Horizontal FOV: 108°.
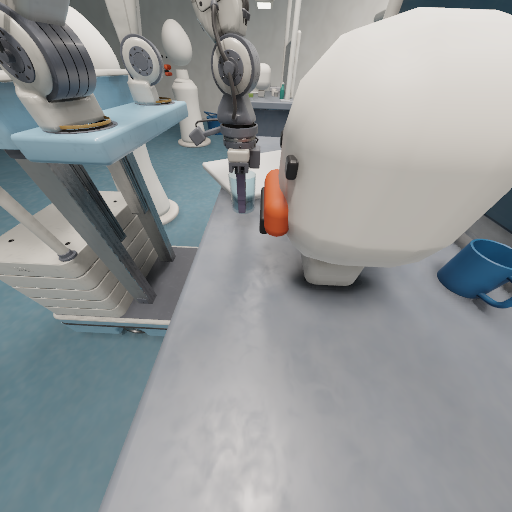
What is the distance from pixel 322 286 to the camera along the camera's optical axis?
0.369 meters

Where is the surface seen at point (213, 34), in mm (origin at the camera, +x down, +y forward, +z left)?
(-302, 249, 58)

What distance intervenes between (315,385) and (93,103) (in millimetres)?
690

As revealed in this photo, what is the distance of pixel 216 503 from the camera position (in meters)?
0.182

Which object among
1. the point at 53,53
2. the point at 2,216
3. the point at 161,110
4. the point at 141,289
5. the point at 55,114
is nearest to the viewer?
the point at 53,53

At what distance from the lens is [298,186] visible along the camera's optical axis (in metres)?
0.198

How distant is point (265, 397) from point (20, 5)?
0.637 m

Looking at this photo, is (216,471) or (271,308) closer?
(216,471)

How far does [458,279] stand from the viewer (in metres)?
0.349

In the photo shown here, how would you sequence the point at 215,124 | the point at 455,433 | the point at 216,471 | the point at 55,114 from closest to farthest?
the point at 216,471 < the point at 455,433 < the point at 55,114 < the point at 215,124

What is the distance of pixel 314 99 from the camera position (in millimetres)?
161

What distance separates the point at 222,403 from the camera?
23.7cm

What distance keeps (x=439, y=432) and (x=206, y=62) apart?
6920 millimetres

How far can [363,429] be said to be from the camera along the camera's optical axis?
223 mm

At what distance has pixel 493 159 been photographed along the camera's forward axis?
137mm

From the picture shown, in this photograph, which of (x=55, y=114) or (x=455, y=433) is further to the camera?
(x=55, y=114)

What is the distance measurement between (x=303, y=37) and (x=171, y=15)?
9.983 ft

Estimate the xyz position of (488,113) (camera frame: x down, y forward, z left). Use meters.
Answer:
(-0.096, 0.124, -0.157)

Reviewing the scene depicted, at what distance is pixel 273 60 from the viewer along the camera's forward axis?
455.9cm

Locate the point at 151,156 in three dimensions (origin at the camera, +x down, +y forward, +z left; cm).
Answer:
(-168.5, 309.1, 177.0)

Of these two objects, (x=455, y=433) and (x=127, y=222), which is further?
(x=127, y=222)

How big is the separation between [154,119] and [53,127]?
0.775ft

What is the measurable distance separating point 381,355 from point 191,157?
11.854ft
